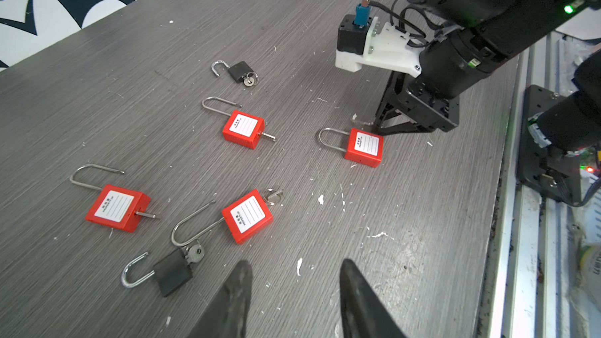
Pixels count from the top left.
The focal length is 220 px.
Give the along-axis distance from the fingertip plane to the red padlock at pixel column 363, row 151. 19.9cm.
Would the hand remain short of the black padlock at pixel column 170, row 272 following a 13cm forward move along its axis? Yes or no? No.
distance left right from fingers to the black padlock at pixel column 170, row 272? 12.1cm left.
